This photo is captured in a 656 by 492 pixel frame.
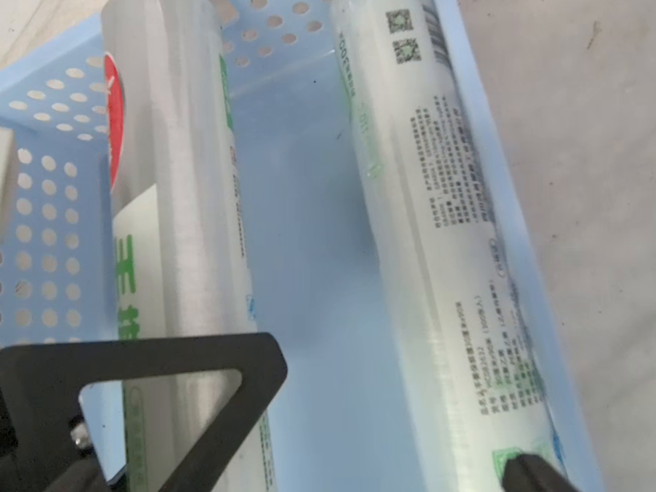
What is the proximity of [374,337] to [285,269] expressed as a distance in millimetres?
58

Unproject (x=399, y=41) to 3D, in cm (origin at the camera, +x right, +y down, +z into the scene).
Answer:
(2.9, -7.9, 19.8)

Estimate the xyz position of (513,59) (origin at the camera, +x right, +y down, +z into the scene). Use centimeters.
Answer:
(8.6, -8.1, 22.7)

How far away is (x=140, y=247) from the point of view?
16.8 centimetres

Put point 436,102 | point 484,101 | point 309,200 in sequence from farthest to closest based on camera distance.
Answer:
point 309,200 > point 436,102 > point 484,101

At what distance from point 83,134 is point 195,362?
0.211 metres

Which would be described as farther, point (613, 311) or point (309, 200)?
point (309, 200)

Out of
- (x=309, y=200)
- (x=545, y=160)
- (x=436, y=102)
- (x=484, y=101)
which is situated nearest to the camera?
(x=484, y=101)

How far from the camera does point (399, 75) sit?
0.195 m

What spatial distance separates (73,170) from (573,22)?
0.291 m

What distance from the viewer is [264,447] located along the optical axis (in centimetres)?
16.9

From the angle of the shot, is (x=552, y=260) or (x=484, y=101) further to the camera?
(x=552, y=260)

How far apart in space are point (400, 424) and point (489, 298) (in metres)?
0.078

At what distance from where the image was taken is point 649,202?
0.200 metres

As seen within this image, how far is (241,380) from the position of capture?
0.514 ft

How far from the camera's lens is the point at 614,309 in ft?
0.659

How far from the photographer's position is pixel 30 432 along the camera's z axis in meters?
0.119

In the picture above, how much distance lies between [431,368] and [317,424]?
3.27 inches

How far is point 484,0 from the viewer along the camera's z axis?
0.235m

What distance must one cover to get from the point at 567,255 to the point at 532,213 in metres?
0.021

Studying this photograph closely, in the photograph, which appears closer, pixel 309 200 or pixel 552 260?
pixel 552 260

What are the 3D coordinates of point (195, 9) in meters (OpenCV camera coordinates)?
(-0.054, -0.089, 0.187)

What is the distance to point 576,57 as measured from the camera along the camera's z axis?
21.7 centimetres
